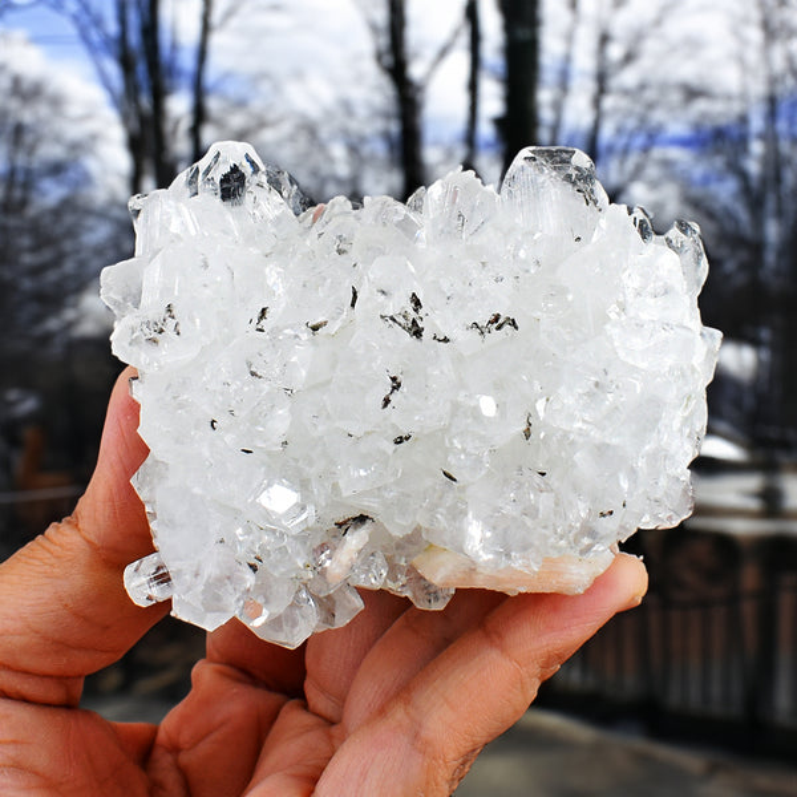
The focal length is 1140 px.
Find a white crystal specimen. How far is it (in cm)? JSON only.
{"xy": [400, 387], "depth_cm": 21.4}
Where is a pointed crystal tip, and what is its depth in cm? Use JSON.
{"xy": [148, 581], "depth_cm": 22.4}
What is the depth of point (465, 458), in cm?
21.5
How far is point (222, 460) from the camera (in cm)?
21.7
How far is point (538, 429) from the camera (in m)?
0.222
